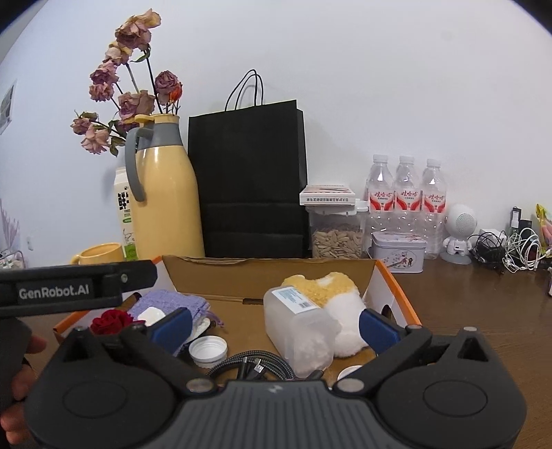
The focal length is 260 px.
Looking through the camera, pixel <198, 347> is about 10 inches away.
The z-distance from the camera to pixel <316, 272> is 13 inches.
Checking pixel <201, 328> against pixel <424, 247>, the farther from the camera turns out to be pixel <424, 247>.
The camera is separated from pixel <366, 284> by 13 inches.
